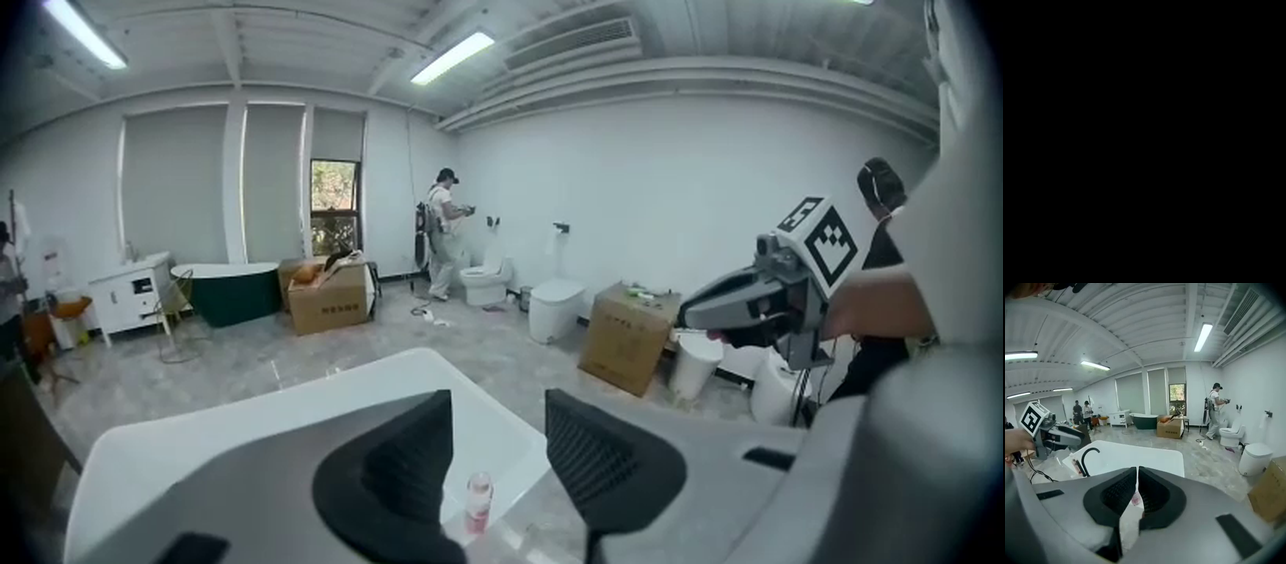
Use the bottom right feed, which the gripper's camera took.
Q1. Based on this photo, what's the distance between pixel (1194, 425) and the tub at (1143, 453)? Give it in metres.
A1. approx. 3.25 meters

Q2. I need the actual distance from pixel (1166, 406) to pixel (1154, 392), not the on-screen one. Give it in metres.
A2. approx. 0.86 meters

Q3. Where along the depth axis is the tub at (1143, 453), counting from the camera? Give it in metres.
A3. approx. 1.09 meters

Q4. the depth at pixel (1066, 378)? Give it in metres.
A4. approx. 2.57 meters

